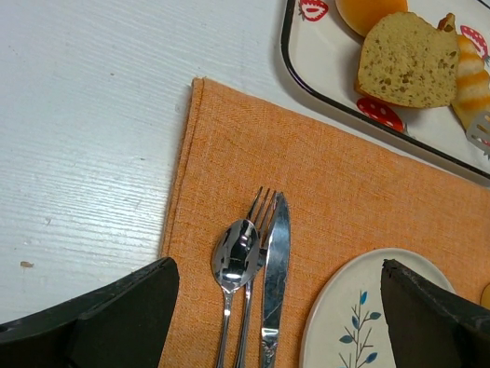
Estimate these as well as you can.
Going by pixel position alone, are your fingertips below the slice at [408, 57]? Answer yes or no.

Yes.

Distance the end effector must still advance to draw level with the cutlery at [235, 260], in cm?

6.7 cm.

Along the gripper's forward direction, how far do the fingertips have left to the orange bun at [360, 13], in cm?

31.7 cm along the approach axis.

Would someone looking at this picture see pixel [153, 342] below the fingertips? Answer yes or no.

Yes.

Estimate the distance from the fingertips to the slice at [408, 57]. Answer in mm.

Distance is 308 mm.

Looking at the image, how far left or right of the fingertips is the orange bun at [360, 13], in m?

For the orange bun at [360, 13]: 0.074 m to the right.

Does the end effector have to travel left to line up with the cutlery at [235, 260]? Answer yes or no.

Yes.

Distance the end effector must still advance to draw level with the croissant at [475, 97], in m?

0.318 m or so.

